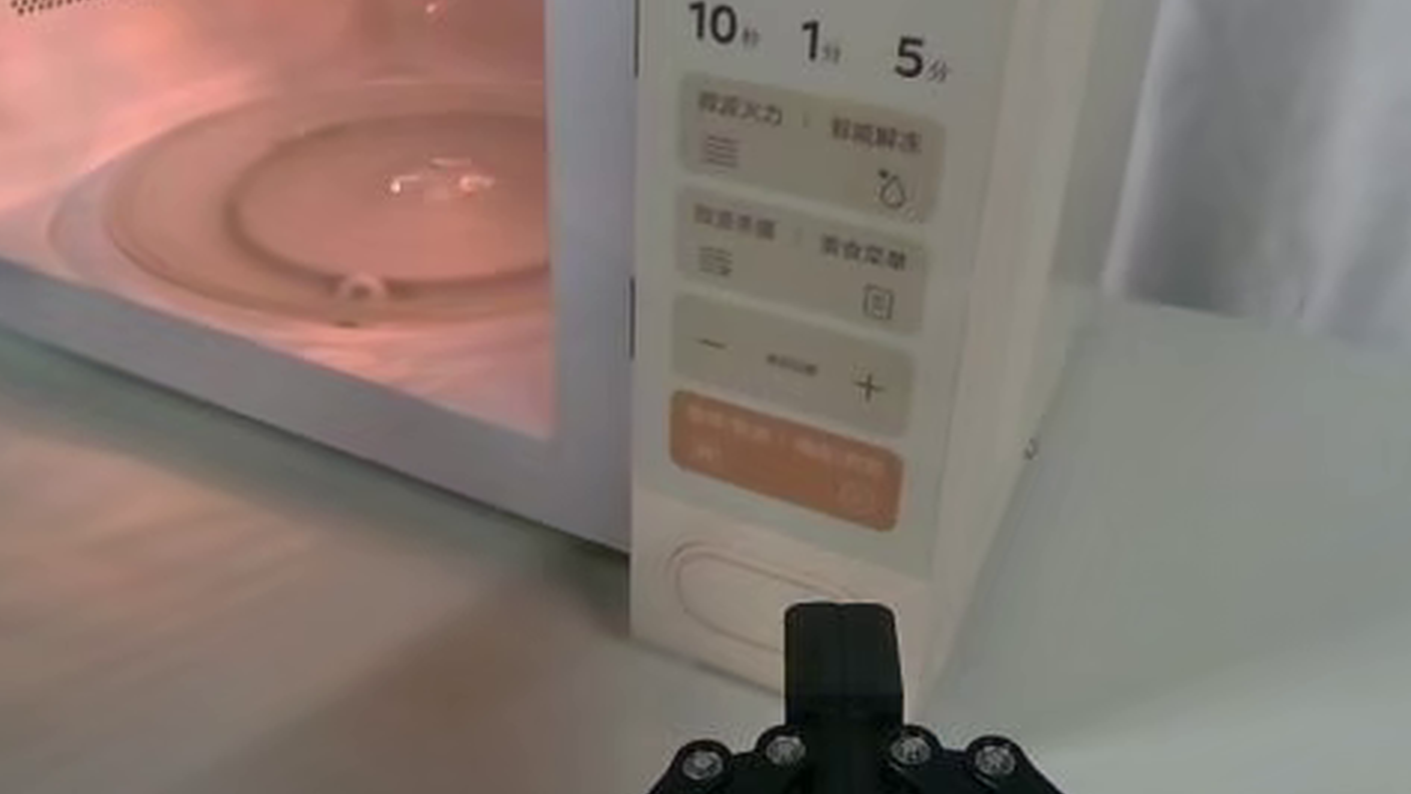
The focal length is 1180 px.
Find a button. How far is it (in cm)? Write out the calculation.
Location: (845, 377)
Edges: (675, 328), (909, 399)
Apparent size = √((909 - 675)² + (399 - 328)²) = 245 px
Real size ≈ 6.0 cm
Distance from the camera = focal length · real size / apparent size = 1180 · 6.0 / 245 = 28.9 cm
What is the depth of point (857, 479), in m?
0.282
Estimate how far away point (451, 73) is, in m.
0.626
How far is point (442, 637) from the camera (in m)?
0.340
